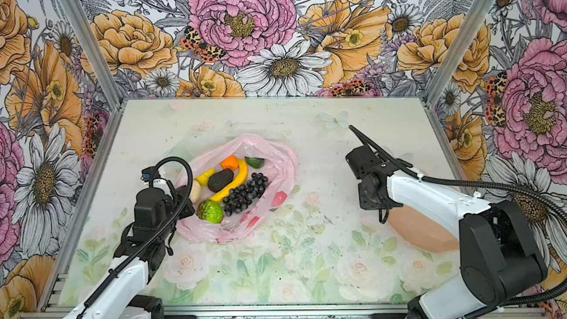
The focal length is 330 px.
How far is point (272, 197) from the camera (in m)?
0.909
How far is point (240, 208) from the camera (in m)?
0.921
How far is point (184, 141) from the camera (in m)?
1.123
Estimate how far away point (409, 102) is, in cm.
125.0
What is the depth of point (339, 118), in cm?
118.5
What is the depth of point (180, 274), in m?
0.843
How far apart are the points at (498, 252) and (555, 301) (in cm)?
51.4
